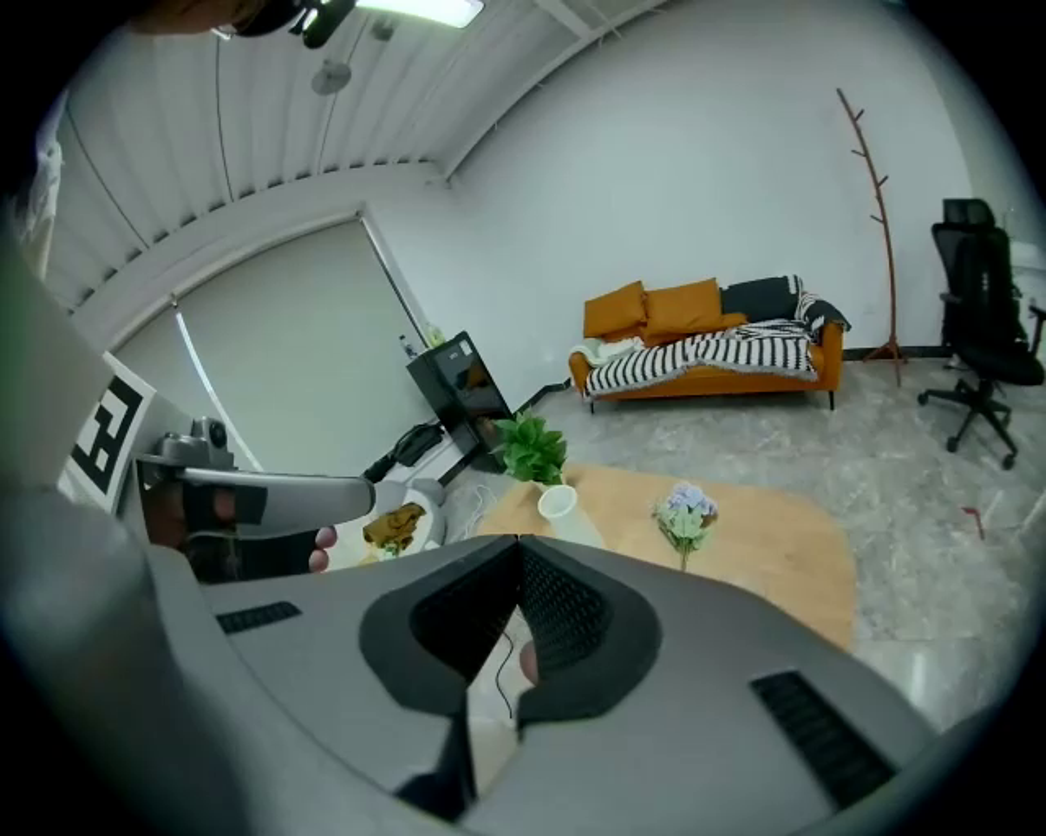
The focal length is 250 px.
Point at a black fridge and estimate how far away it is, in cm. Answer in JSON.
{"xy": [451, 376], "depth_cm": 164.6}
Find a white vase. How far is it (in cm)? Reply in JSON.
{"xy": [558, 503], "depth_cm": 48.4}
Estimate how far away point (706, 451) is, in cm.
115.0
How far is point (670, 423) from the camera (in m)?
1.48
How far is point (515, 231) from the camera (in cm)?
207.9
